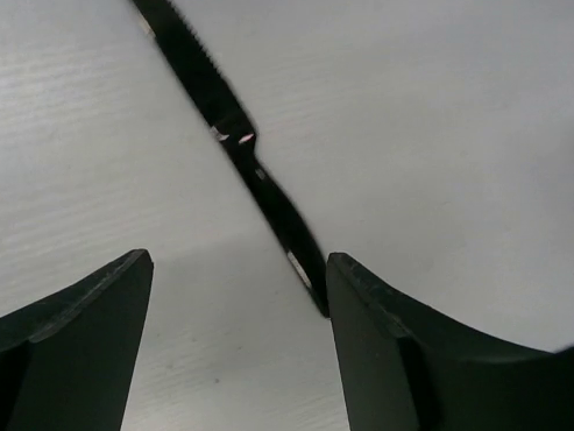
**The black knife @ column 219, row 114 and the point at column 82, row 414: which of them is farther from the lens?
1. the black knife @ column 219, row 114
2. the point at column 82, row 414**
1

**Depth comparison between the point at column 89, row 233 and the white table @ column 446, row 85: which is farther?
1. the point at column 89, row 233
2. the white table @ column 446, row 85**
2

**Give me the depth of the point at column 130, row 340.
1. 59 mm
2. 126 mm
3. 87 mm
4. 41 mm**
2

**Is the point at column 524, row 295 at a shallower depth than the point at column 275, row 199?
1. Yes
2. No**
2

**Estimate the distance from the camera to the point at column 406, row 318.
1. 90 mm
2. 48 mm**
1

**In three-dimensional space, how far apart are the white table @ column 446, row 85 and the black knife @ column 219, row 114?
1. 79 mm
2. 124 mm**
2

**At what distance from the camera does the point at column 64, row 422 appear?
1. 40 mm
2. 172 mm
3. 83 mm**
3

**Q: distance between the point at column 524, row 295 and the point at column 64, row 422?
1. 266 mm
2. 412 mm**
1

